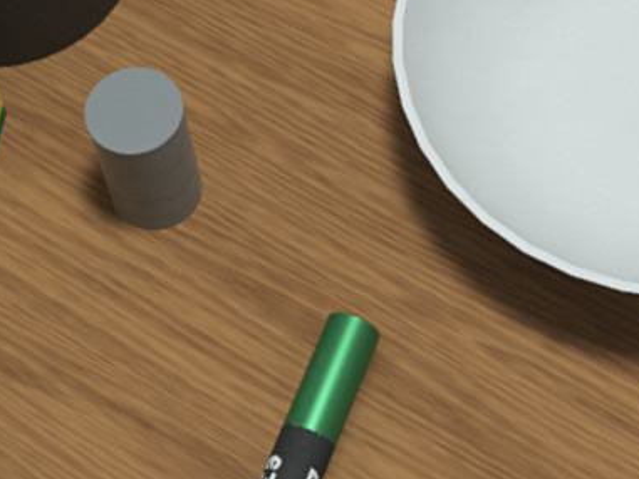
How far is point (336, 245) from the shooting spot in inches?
24.87

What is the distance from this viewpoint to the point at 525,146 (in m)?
0.637

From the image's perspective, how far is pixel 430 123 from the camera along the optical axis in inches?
23.78

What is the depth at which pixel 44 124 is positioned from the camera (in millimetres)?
658

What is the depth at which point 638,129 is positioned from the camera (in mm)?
640

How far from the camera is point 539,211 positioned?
0.616 meters
